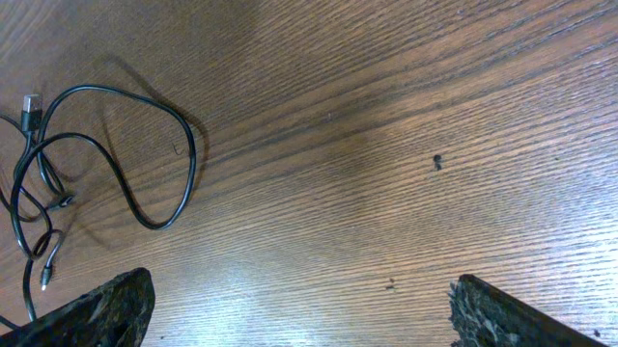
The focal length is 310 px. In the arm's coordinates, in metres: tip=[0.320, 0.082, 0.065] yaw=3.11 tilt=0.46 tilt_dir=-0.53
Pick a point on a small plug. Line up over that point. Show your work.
Small plug: pixel (33, 101)
Spot straight below the gripper: (364, 211)
Error right in the image: about -0.279 m
Error up in the image: about 0.055 m
Image right, in the arm's axes = (cos(yaw), sin(yaw)) = (cos(3.11), sin(3.11)) = (-1.000, 0.032)
Image up, in the arm's axes = (-sin(yaw), cos(yaw)) = (-0.032, -1.000)
Move = error right * image right + error up * image up = -0.279 * (-1.000, 0.032) + 0.055 * (-0.032, -1.000) = (0.277, -0.064) m
Goal = tip + move = (0.320, 0.082) + (0.277, -0.064) = (0.597, 0.018) m
Distance to move = sqrt(0.277^2 + (-0.064)^2) = 0.284 m
Lined up before the move (within 0.02 m)? 0.284 >= 0.02, so no
